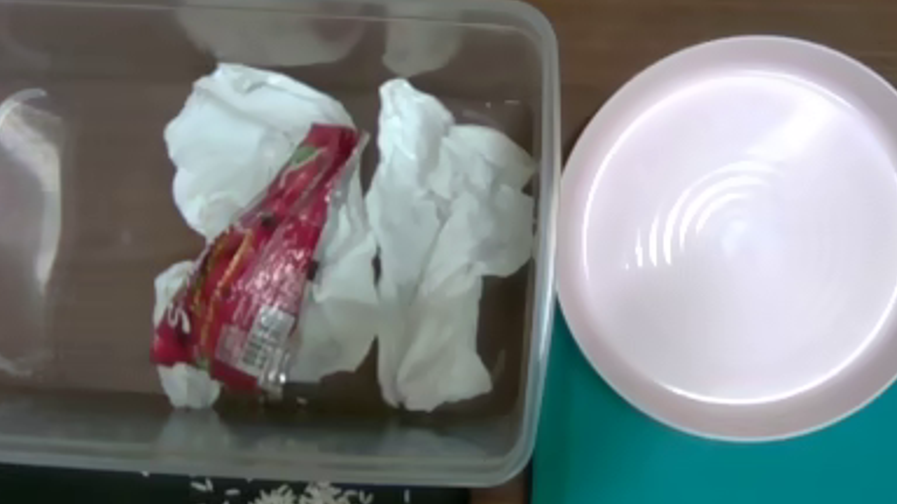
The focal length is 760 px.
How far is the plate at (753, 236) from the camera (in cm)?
35.6
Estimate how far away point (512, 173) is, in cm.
36.2
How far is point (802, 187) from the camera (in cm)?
36.8
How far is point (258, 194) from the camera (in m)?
0.350
